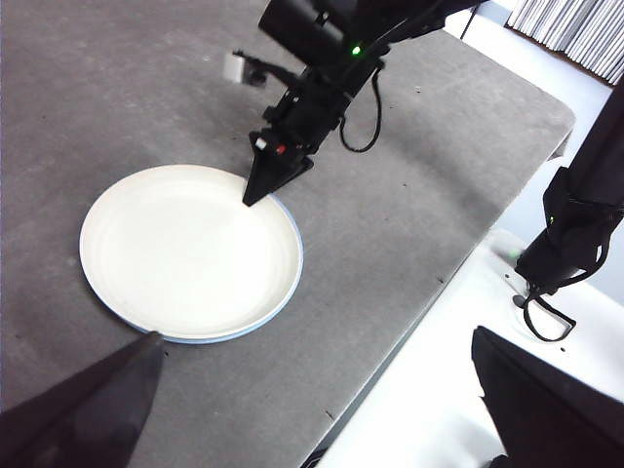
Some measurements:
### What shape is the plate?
Round

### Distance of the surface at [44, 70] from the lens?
The surface at [44, 70] has a depth from the camera of 0.602 meters.

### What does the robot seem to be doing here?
A black robotic gripper seems to be reaching for the edge of a plate on a grey table.

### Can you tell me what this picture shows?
A black robotic gripper touches or hovers by the rim of an empty white plate on a grey tabletop, with a second black arm off to the right and dark gripper parts at the bottom corners.

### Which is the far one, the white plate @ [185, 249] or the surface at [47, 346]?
Given the white plate @ [185, 249] and the surface at [47, 346], the farther one from the lens is the white plate @ [185, 249].

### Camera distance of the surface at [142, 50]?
Measured from the camera, the surface at [142, 50] is 0.684 meters away.

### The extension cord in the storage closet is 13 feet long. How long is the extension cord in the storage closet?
The extension cord in the storage closet is 13 feet long.

